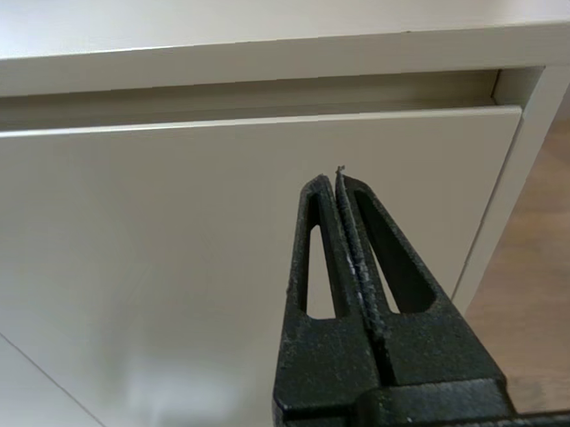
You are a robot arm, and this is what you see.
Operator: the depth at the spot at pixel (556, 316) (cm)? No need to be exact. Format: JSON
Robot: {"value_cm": 95}
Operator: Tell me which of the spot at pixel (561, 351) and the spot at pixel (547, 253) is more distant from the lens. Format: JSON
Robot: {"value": "spot at pixel (547, 253)"}
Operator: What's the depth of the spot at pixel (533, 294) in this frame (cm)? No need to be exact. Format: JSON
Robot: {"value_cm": 98}
